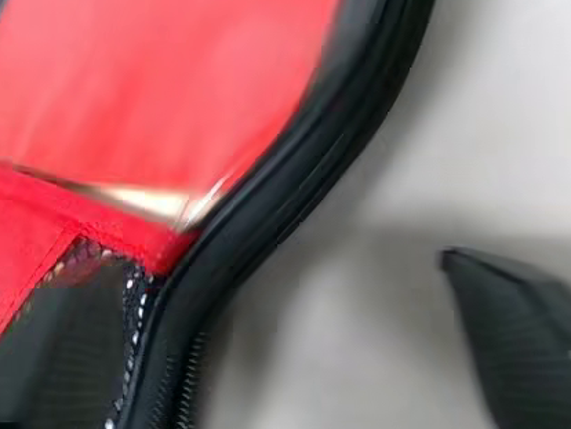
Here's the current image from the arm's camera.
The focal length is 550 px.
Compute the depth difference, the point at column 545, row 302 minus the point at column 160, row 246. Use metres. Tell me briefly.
Roughly -0.051 m.

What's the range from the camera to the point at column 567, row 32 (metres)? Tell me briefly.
Roughly 0.134 m from the viewpoint.

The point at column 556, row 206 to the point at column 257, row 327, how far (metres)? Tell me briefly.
~0.076 m

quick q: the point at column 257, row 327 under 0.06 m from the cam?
no

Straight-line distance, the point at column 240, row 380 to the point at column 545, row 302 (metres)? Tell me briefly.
They're about 0.084 m apart.

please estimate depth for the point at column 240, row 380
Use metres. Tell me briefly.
It's 0.142 m away.

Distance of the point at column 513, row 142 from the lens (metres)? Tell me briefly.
Its depth is about 0.133 m.

